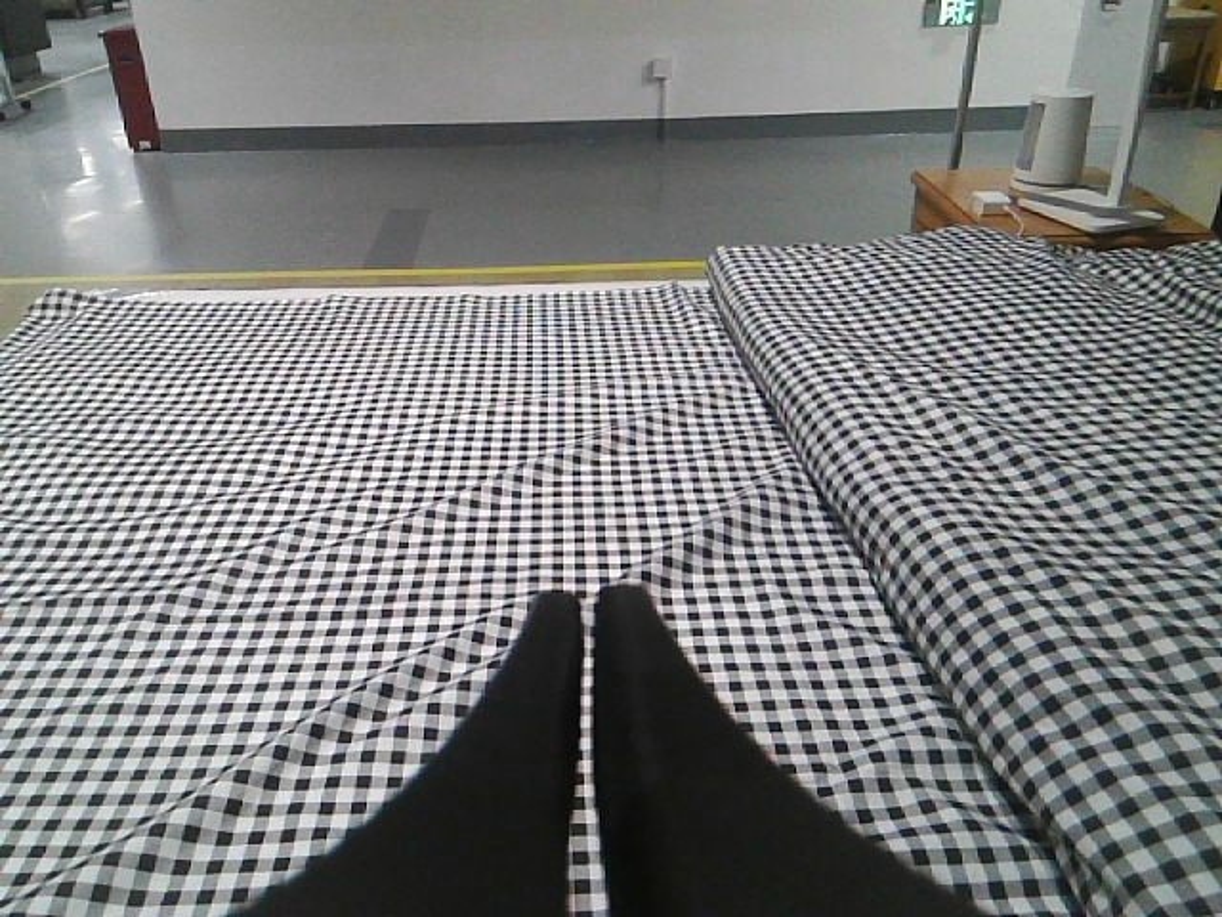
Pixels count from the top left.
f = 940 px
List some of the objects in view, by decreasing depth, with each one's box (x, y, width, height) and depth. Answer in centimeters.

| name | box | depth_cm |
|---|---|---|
| white cylindrical container | [1014, 88, 80, 99] | 191.7 |
| black and white checkered tablecloth | [0, 288, 1077, 627] | 88.8 |
| black and white checkered tablecloth | [710, 229, 512, 688] | 87.5 |

